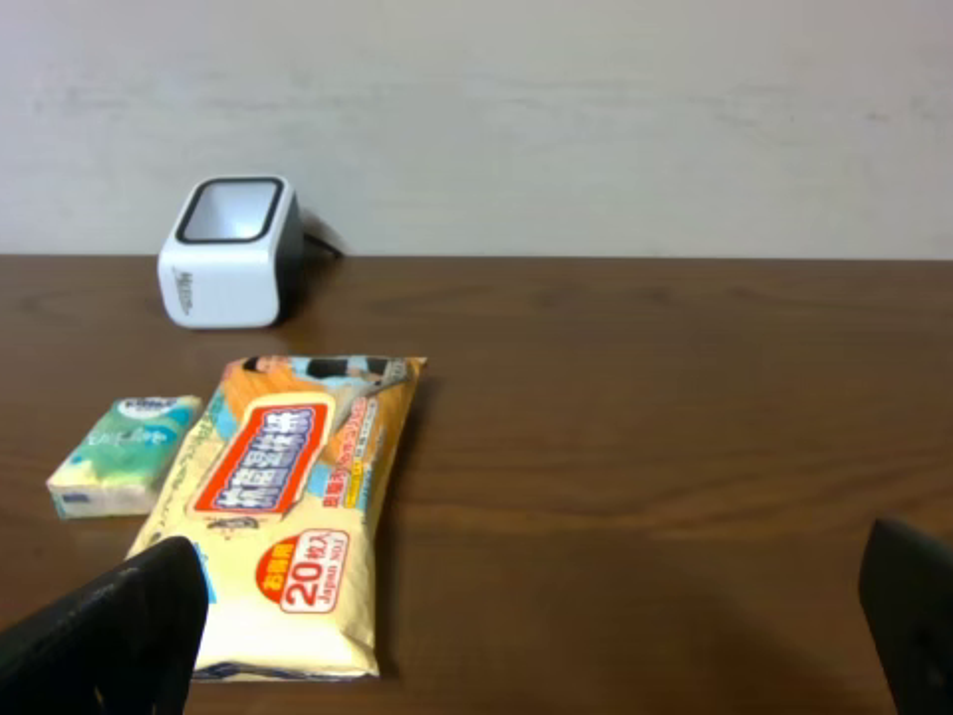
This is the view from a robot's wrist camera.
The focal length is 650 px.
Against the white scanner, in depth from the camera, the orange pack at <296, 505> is closer.
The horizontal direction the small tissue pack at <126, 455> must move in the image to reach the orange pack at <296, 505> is right.
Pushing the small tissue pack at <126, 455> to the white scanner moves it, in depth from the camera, farther
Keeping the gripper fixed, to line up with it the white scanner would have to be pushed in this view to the right.
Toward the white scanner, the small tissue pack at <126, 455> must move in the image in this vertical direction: up.
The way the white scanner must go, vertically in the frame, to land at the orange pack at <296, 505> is down.
